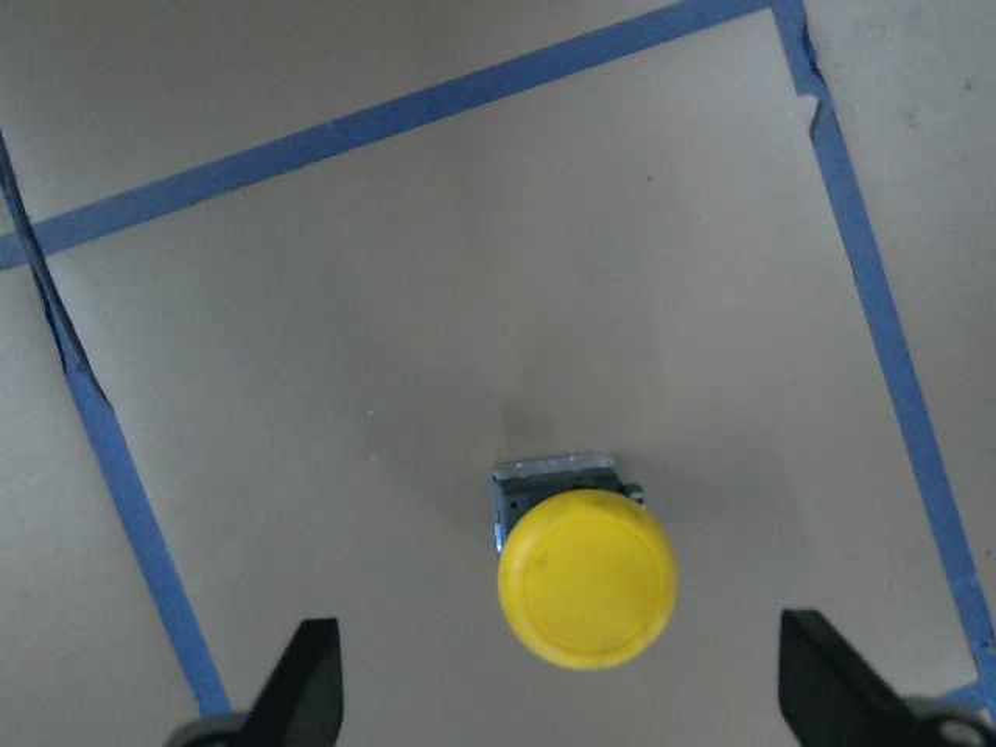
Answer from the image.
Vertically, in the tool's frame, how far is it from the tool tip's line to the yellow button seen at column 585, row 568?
18 mm up
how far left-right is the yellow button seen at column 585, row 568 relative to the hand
6 mm to the right
